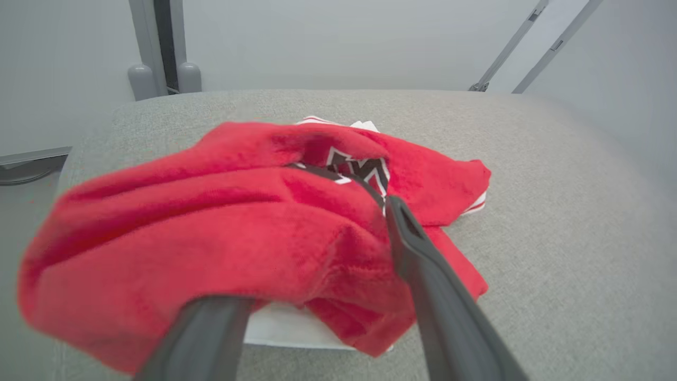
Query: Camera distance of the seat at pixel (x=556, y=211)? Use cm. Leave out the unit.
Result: 27.9
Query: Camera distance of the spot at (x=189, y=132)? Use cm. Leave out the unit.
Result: 21.9
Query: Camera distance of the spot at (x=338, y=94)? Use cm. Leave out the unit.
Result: 33.6
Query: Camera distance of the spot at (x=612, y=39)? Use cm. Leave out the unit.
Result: 68.0
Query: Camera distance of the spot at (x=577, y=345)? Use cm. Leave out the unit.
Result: 17.9
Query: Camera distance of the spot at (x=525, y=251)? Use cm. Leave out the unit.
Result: 22.4
